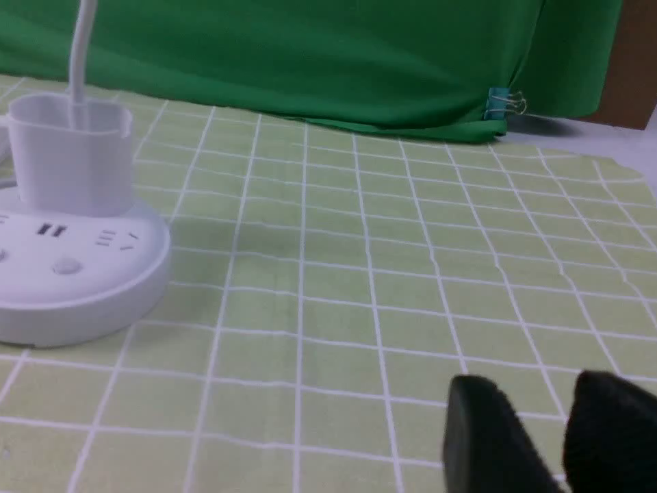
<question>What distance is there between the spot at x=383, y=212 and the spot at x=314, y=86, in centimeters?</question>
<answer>about 20.5 centimeters</answer>
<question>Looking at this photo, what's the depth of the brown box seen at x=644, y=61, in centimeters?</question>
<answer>about 71.7 centimeters</answer>
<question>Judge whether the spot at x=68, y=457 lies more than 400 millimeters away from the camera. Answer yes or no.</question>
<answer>no</answer>
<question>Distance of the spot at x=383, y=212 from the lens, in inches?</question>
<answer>about 19.7 inches</answer>
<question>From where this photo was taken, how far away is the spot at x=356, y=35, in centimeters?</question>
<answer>about 61.6 centimeters</answer>
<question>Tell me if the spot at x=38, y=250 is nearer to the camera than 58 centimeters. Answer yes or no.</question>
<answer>yes</answer>
